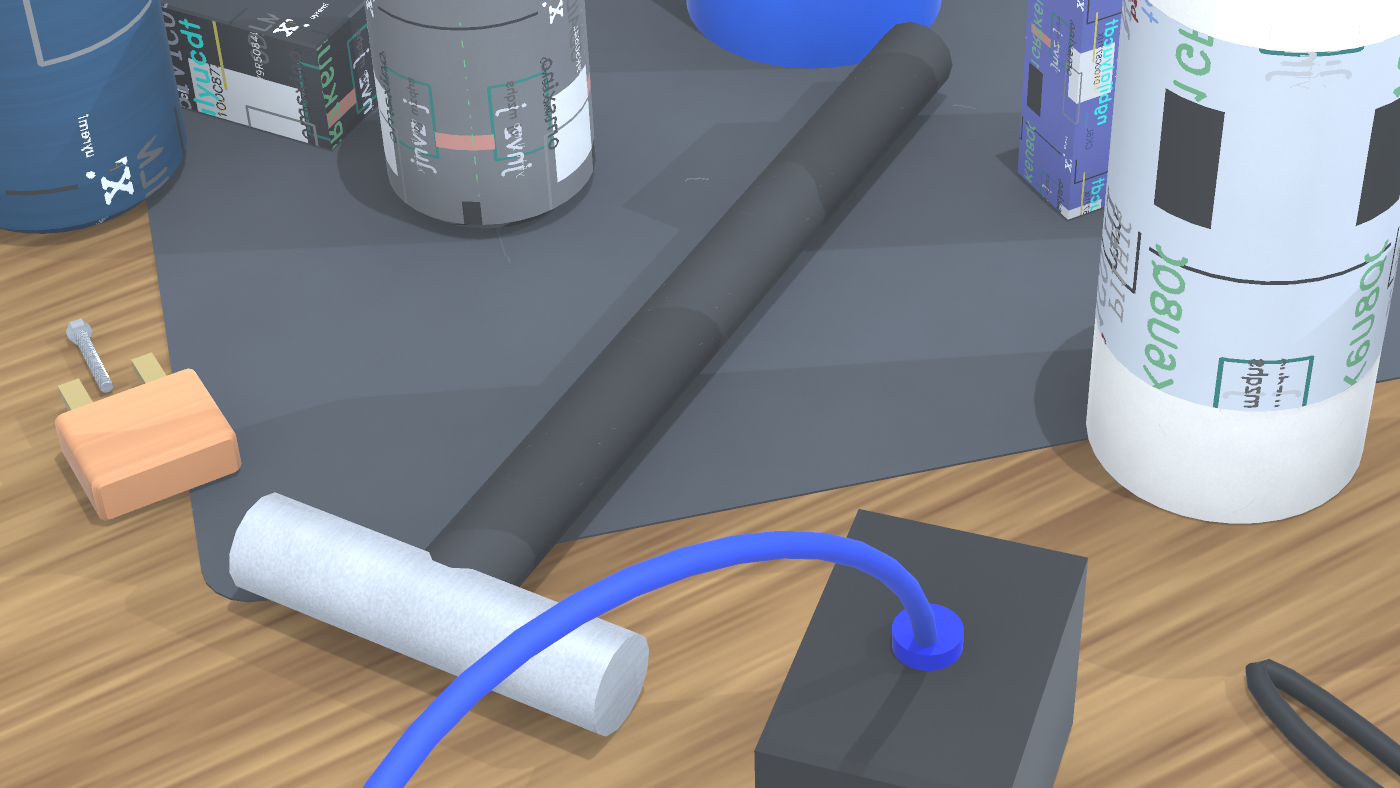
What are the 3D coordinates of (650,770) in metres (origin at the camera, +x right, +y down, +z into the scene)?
(-0.012, 0.092, 0.639)

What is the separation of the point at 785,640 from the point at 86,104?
10.89 inches

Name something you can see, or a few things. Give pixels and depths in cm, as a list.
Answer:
- hammer (588, 432): 69.6 cm

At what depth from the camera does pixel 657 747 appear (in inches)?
25.37

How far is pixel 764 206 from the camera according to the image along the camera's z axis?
767 millimetres

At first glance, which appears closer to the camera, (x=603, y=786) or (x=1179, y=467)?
(x=603, y=786)

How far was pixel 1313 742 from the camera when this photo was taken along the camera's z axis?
631 millimetres

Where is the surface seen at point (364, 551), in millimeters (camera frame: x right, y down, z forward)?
(-85, 40, 661)

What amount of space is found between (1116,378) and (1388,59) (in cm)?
12.3

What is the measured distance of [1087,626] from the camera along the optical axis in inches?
26.40

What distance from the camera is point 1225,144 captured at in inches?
24.39

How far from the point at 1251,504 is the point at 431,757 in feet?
0.742

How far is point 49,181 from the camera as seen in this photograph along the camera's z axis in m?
0.790

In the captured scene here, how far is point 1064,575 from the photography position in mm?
599

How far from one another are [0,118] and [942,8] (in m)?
0.317

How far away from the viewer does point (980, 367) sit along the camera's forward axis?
748 millimetres

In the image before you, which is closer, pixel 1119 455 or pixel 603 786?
pixel 603 786

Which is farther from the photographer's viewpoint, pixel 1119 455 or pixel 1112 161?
pixel 1119 455
